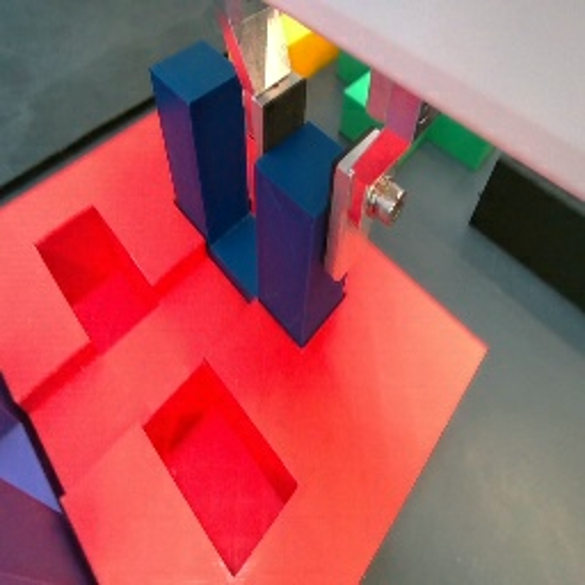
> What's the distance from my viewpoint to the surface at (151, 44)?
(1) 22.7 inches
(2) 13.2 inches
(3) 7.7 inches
2
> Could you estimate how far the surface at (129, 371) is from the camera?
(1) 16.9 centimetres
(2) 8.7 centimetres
1
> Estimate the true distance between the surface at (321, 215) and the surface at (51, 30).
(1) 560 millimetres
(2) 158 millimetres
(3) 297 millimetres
3
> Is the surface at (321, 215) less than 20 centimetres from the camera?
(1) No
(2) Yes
2
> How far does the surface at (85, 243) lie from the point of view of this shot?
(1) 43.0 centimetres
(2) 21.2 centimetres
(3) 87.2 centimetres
2
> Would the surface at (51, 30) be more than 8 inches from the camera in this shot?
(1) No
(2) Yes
2
